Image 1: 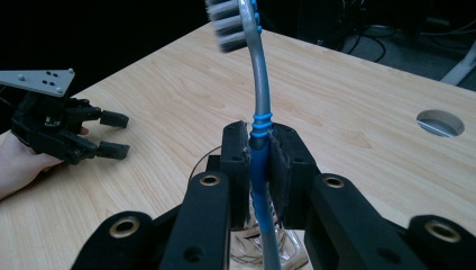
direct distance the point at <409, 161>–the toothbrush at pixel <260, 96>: 274mm.
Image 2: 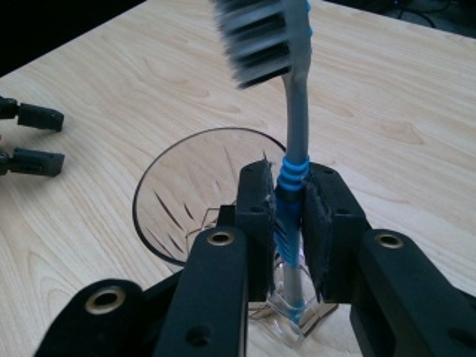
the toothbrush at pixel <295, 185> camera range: 95mm.
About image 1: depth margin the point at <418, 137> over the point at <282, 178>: 221mm.
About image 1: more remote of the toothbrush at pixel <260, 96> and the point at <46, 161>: The point at <46, 161>.
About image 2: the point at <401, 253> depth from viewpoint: 65mm.
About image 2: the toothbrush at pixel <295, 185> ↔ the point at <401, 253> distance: 37mm.
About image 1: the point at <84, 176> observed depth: 347mm.
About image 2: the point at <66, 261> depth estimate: 261mm.
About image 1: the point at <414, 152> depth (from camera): 289mm.
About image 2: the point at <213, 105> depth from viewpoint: 348mm.
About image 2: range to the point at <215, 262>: 65mm.
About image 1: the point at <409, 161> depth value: 282mm.
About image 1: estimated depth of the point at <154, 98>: 452mm.
